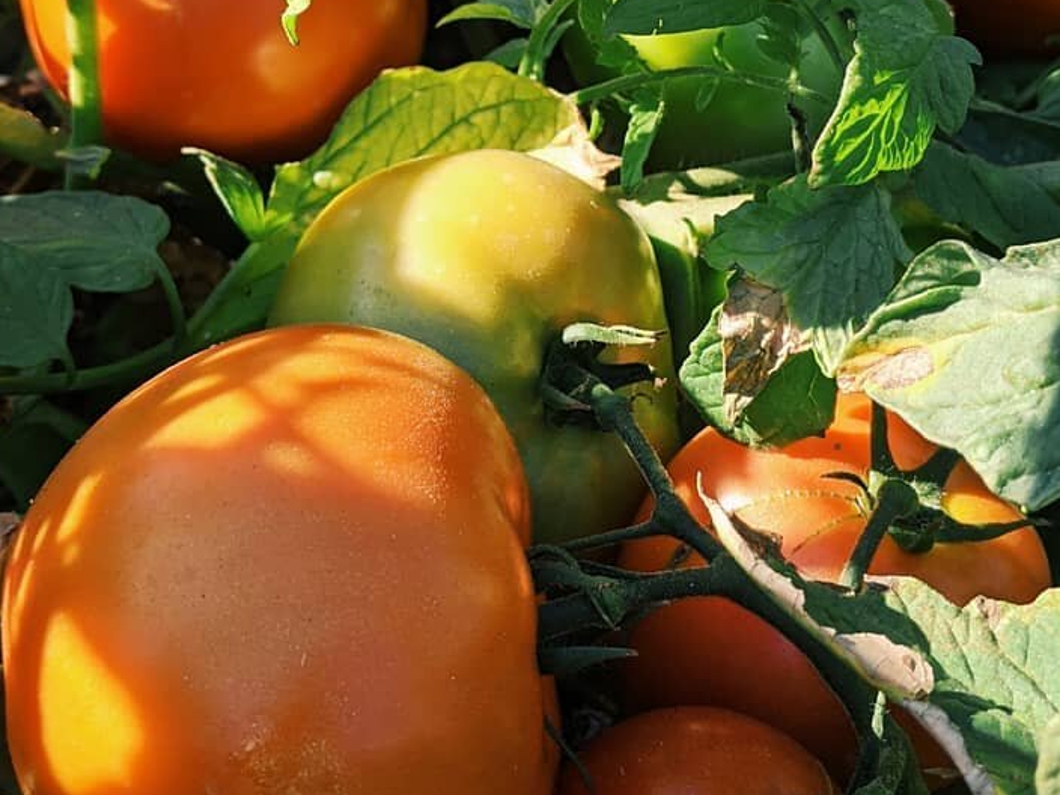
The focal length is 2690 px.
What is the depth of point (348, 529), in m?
0.360
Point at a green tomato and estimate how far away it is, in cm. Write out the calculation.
Position in the image: (499, 303)
Endpoints: (362, 179), (667, 453)
Size in pixels = sqrt((667 - 362)^2 + (453 - 179)^2) = 410 px
Real size ≈ 6.6 cm
Depth = focal length * real size / size in pixels = 2690 * 6.6 / 410 = 43.3 cm
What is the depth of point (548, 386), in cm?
42.5
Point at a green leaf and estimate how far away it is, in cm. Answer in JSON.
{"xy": [62, 234], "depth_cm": 45.3}
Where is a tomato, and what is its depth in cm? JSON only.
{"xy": [286, 663], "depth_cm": 35.5}
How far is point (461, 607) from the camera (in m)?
0.362
